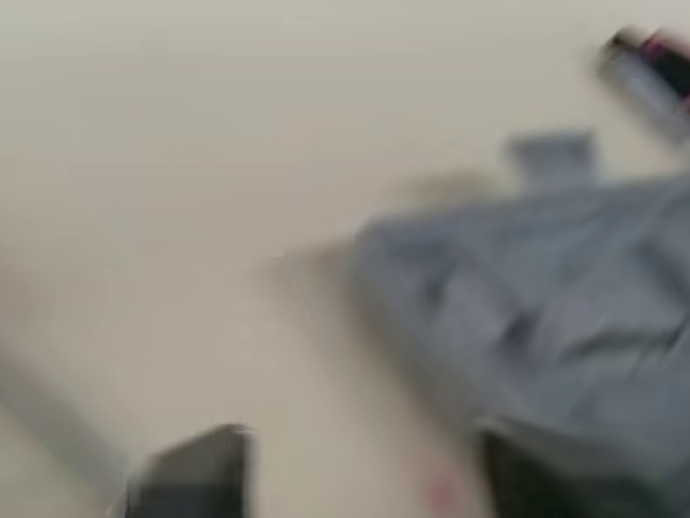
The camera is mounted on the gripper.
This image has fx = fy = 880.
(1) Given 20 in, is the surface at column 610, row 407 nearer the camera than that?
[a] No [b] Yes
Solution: [b]
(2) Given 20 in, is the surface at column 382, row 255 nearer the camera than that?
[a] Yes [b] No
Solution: [a]
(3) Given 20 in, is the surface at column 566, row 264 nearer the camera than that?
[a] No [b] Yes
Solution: [b]
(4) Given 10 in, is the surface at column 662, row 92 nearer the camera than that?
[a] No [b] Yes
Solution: [a]
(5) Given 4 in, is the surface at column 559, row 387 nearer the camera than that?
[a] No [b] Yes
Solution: [a]
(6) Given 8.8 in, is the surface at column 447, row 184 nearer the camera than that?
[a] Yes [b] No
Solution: [b]
